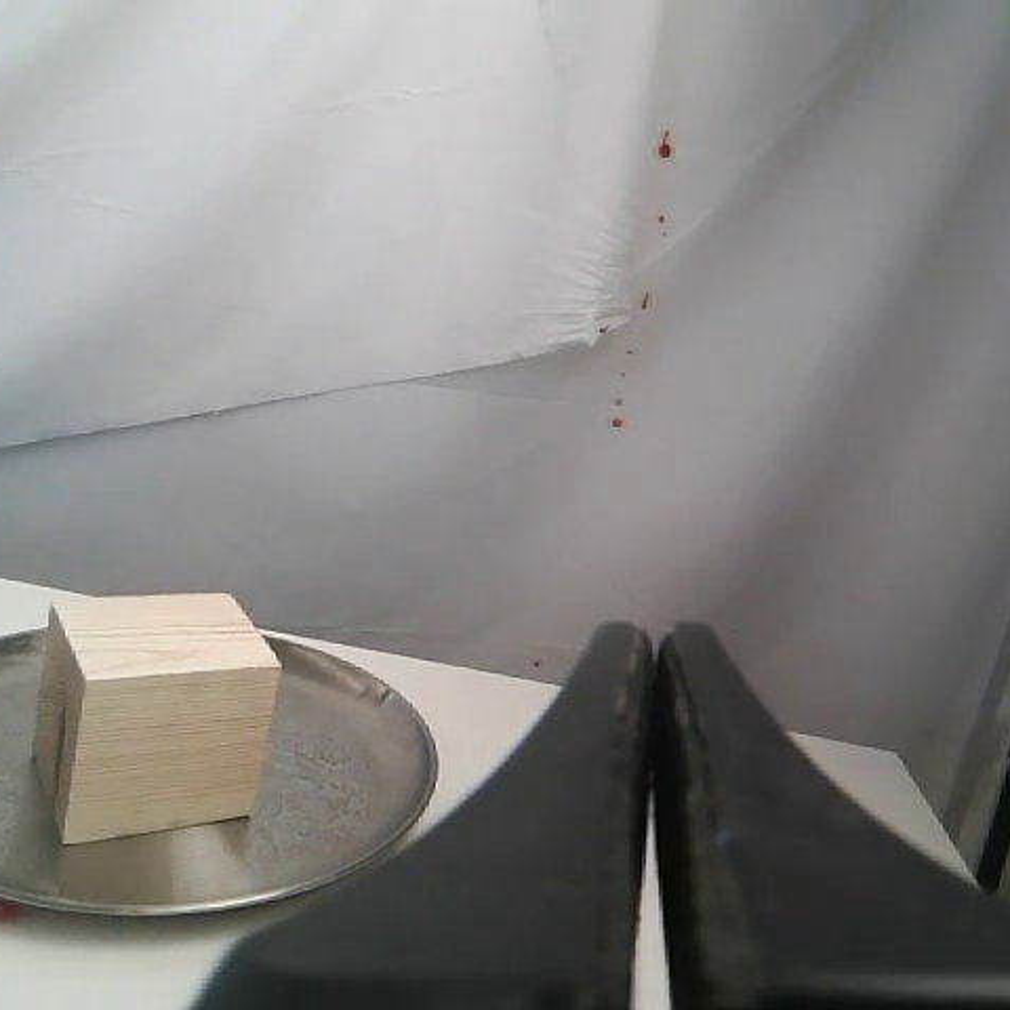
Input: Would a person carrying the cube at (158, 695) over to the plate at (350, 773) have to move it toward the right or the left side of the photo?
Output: right
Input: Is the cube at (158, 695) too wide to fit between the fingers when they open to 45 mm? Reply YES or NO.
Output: YES.
